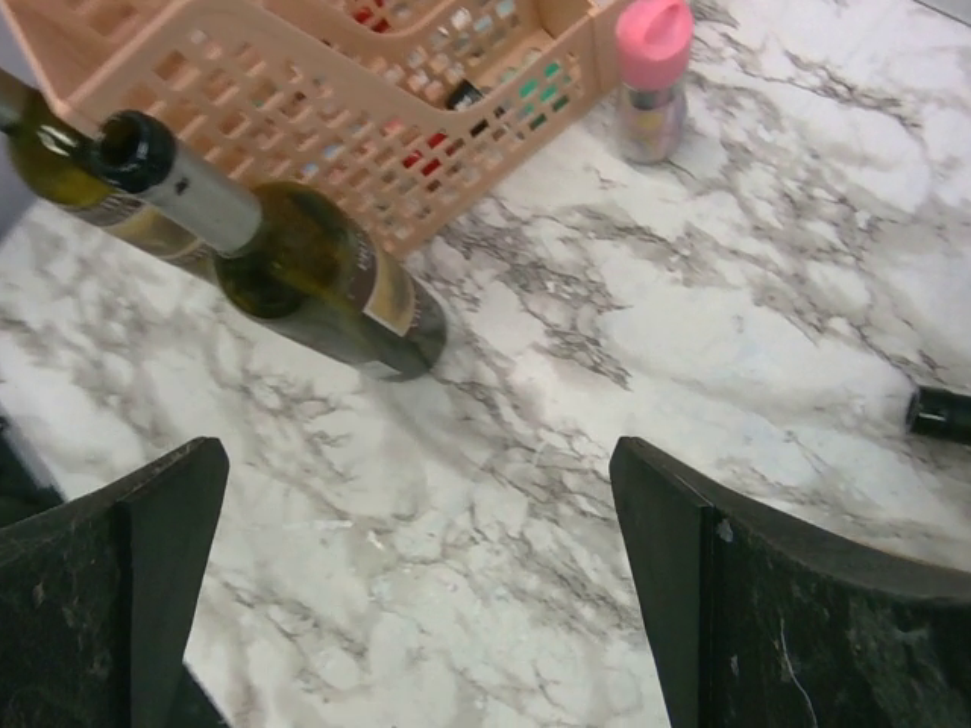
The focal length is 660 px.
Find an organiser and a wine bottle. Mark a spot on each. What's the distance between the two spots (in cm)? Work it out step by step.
Organiser: pixel (380, 99), depth ~ 36.2 cm
Wine bottle: pixel (317, 284), depth ~ 31.6 cm
Difference across the image ~ 11.1 cm
Depth difference = 36.2 - 31.6 = 4.6 cm
Total distance = sqrt(difference across the image**2 + depth difference**2) = sqrt(11.1**2 + 4.6**2) = 12.0 cm
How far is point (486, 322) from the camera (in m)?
0.485
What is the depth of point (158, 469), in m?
0.120
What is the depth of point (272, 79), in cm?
31.3
